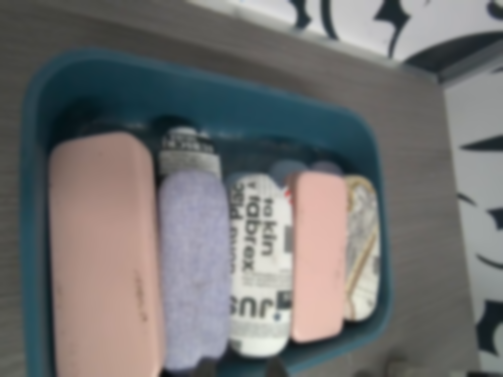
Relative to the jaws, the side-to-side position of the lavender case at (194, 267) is 0.03 meters left.
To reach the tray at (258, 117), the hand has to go right.
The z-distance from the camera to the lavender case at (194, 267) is 0.20 meters.
